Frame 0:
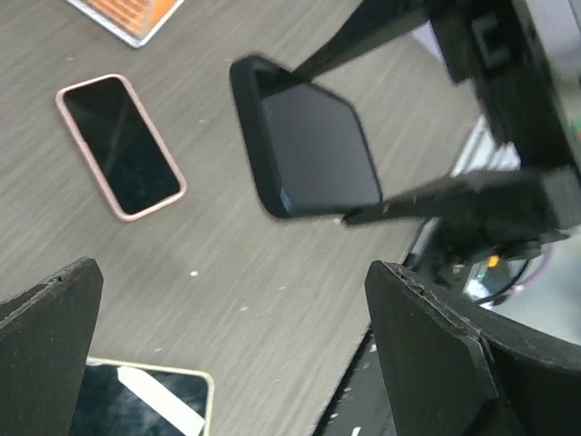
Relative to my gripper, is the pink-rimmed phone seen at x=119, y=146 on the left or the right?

left

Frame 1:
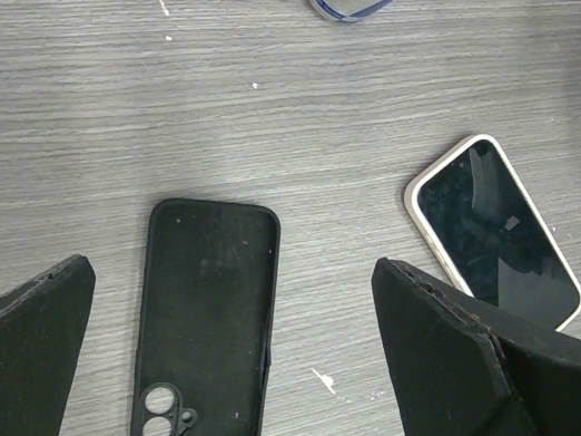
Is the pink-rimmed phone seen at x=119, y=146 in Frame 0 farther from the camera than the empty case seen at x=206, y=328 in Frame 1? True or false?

true

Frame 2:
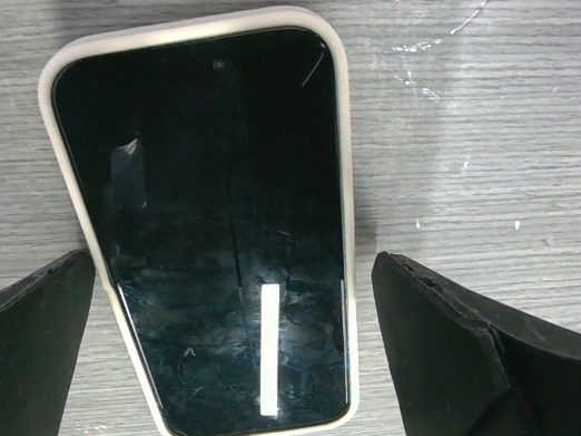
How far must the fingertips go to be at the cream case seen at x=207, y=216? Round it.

roughly 0.02 m

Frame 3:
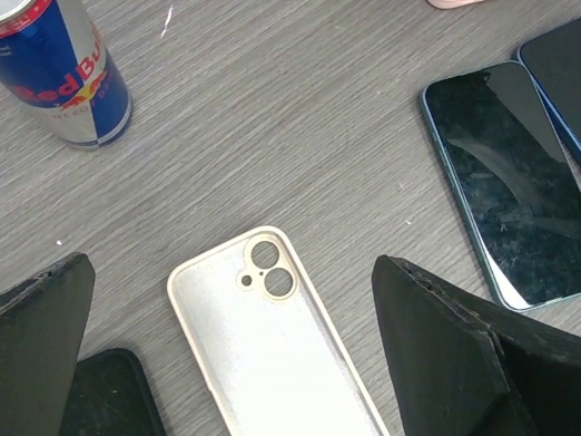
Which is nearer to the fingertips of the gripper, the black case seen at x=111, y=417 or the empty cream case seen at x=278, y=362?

the empty cream case

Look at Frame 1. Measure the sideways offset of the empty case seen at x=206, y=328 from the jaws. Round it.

left by 0.02 m

